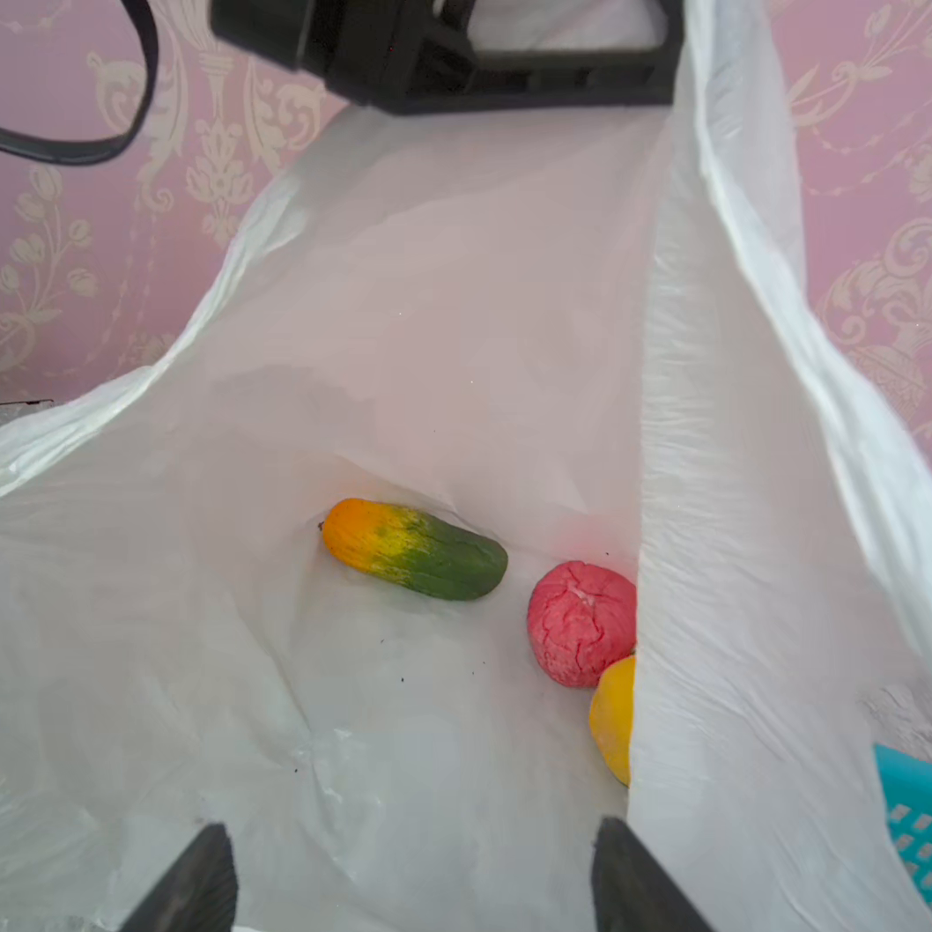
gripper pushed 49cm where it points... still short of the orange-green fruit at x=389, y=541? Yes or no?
No.
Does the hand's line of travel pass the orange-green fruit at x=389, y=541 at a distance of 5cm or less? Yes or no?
No.
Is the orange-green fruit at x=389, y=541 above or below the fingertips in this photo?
Above.
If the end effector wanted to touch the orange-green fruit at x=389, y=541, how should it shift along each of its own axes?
Left: 1.2cm, down: 9.7cm, forward: 27.9cm.
